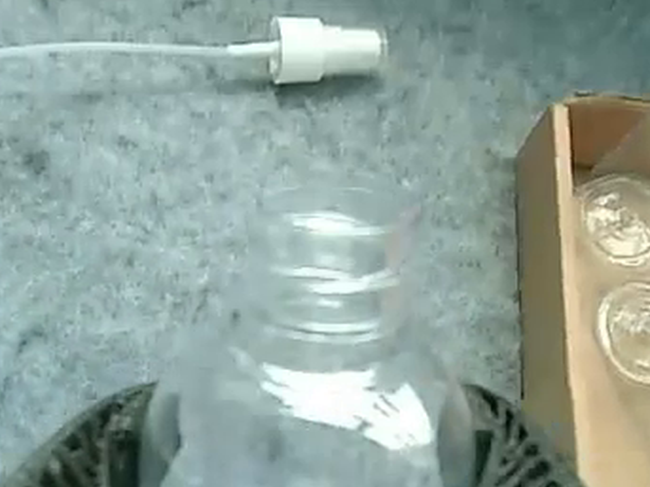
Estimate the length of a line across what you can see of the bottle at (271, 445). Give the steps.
Real size ≈ 4.3 cm
Opposite edges: (143, 445), (474, 445)
Size in the image = 474 - 143 = 331 px
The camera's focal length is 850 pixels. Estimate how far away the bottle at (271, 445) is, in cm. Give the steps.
Depth = focal length · real size / size in the image = 850 · 4.3 / 331 = 11.0 cm
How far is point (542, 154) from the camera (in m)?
0.289
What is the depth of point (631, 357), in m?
0.295
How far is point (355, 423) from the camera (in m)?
0.108
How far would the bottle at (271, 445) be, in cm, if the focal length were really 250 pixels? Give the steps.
Depth = focal length · real size / size in the image = 250 · 4.3 / 331 = 3.2 cm
